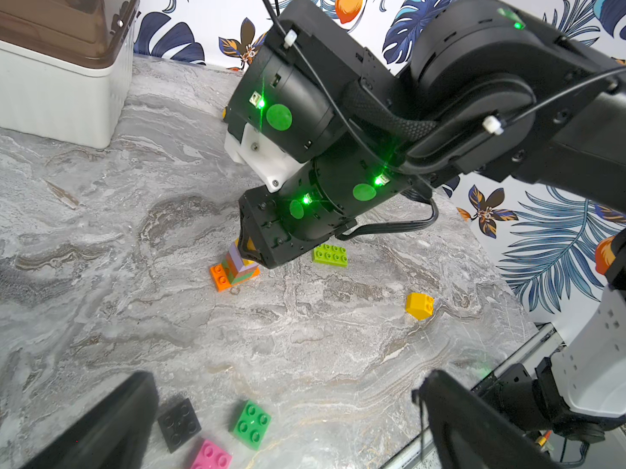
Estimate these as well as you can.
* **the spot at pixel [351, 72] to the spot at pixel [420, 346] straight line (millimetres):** 453
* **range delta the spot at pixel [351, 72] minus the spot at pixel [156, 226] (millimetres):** -219
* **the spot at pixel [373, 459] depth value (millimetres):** 373
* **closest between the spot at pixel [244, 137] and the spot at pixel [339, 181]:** spot at pixel [339, 181]
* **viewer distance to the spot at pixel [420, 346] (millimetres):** 495
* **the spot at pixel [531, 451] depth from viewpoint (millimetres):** 67
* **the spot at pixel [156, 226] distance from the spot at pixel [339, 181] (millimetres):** 287
